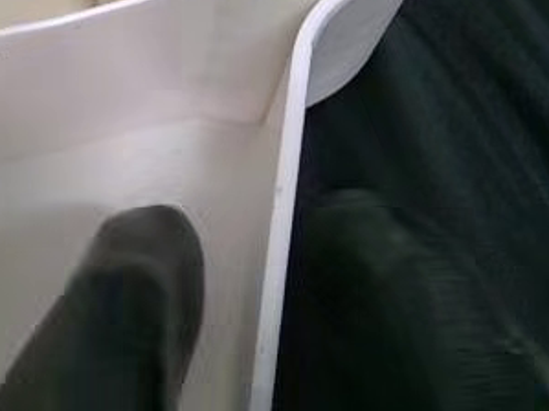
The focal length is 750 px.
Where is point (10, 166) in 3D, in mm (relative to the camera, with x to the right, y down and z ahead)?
(-46, -7, 127)

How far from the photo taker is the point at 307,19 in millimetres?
98

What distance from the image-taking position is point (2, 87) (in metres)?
0.109

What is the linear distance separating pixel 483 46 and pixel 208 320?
0.288ft

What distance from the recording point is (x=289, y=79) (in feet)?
0.328

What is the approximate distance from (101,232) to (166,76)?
29 millimetres

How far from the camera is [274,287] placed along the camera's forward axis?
82mm

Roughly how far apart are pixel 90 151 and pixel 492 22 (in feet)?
0.282

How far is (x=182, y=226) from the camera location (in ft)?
0.325

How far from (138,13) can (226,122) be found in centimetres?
3.0

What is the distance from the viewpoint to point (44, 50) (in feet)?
0.344

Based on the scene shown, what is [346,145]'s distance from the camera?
14.5 centimetres

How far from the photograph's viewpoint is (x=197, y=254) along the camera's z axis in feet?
0.294

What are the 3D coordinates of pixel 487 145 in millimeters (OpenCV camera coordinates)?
(39, -11, 145)

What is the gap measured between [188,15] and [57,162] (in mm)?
42

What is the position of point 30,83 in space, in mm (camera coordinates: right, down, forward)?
(-37, -19, 111)

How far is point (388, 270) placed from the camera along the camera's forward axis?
7.8 centimetres

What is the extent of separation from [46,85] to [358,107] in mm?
62
